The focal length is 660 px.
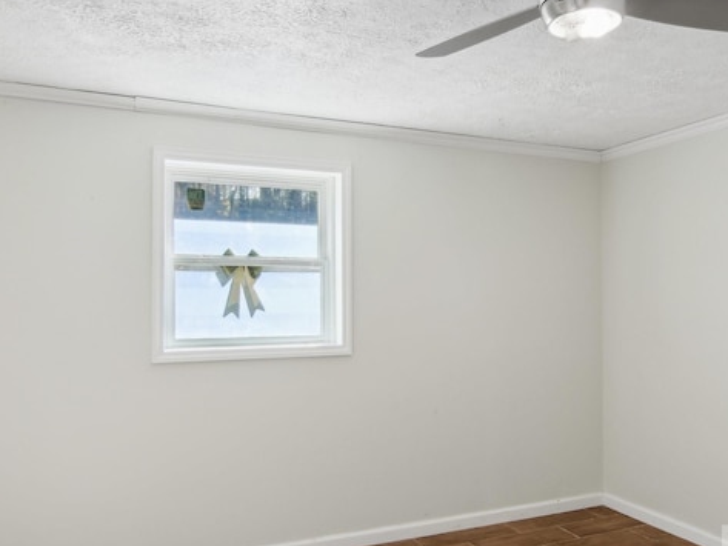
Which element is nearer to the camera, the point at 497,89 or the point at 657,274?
the point at 497,89

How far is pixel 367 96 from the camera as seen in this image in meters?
3.26

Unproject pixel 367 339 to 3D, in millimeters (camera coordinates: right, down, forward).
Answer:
(20, 386, 3805)

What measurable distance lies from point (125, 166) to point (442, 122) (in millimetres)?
1717

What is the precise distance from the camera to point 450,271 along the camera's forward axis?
4.03 m

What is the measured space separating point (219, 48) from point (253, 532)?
8.01 feet

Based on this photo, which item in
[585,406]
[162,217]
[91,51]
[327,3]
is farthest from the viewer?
[585,406]

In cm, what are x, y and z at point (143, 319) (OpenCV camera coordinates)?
(-111, 23, 335)

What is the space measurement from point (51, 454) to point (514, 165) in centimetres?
311

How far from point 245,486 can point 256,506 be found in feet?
0.42

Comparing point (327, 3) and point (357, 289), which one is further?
point (357, 289)

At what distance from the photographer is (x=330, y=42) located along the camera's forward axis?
8.44 feet

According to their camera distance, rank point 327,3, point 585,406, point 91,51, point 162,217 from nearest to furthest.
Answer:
point 327,3 → point 91,51 → point 162,217 → point 585,406

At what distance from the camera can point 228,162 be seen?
3544mm

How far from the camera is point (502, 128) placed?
151 inches

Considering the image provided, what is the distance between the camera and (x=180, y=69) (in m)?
2.92

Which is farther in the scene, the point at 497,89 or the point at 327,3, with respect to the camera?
the point at 497,89

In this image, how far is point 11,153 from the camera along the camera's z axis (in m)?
3.16

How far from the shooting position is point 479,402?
407 cm

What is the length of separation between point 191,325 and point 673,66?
268 cm

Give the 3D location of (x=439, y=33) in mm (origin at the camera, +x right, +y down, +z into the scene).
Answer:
(283, -895, 2458)

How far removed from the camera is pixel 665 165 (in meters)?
3.95

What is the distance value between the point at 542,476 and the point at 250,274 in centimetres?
229
